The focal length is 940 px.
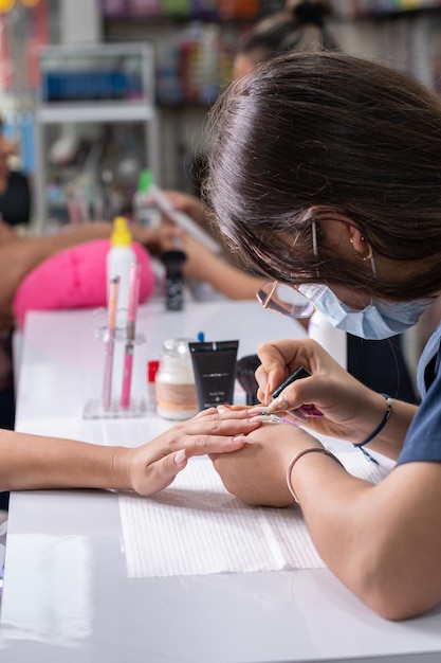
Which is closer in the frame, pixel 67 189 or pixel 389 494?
pixel 389 494

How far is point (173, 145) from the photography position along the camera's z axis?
5359mm

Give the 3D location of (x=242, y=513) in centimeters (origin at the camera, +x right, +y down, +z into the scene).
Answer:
(3, 21, 109)

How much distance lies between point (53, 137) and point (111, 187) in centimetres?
92

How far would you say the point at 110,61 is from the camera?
14.1 ft

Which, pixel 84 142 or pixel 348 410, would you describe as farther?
pixel 84 142

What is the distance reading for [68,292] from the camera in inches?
88.7

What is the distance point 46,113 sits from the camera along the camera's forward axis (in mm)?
4195

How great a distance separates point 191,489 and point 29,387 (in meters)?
0.58

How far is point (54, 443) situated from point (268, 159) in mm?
477

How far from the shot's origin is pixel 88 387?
5.32 feet

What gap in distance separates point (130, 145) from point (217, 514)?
3307 mm

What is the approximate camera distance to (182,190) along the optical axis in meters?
5.28

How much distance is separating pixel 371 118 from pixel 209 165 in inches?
8.5

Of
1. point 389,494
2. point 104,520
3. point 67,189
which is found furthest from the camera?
point 67,189

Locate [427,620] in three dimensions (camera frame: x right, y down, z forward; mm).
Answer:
(192, 268, 870)

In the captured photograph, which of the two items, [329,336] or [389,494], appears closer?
[389,494]

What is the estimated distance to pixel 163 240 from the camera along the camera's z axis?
2.66 metres

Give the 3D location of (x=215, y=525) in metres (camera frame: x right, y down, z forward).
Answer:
(-0.01, 0.22, 1.06)

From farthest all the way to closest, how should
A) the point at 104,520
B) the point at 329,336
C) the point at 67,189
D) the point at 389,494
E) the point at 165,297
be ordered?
the point at 67,189, the point at 165,297, the point at 329,336, the point at 104,520, the point at 389,494

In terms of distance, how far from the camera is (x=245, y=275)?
246 centimetres

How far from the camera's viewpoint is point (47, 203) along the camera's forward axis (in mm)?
4020

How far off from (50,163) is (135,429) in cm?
297
